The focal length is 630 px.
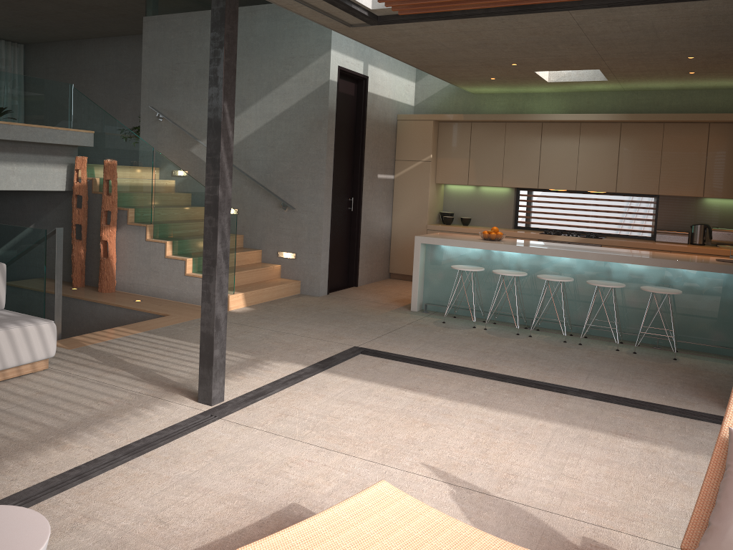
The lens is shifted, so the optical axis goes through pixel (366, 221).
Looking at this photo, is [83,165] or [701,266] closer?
[701,266]

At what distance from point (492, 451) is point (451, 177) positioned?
630 cm

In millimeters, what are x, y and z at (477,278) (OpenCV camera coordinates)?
(1245, 630, 7075)

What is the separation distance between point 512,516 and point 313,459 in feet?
3.63

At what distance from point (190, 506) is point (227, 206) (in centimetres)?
186

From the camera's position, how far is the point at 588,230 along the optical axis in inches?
365

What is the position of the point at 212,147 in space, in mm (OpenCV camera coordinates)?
(-989, -476, 4074)

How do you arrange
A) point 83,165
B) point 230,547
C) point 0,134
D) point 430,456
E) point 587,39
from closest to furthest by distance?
point 230,547, point 430,456, point 587,39, point 0,134, point 83,165

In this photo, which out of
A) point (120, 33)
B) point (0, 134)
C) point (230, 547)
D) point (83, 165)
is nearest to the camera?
point (230, 547)

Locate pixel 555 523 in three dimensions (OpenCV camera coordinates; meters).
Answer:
(0.88, 1.41, 2.96)

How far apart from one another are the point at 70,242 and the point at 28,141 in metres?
1.58

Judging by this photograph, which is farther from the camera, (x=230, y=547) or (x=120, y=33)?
(x=120, y=33)

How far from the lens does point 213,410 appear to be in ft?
13.4

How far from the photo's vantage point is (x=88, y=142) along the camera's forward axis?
791 centimetres

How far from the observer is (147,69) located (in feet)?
31.0

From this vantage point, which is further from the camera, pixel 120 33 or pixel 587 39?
pixel 120 33

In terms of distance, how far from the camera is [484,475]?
341cm

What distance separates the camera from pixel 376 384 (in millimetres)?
4826

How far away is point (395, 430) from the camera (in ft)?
13.0

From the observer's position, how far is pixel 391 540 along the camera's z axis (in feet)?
7.46

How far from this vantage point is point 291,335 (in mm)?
6110

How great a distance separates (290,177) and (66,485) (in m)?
5.58

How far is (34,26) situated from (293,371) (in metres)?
11.3
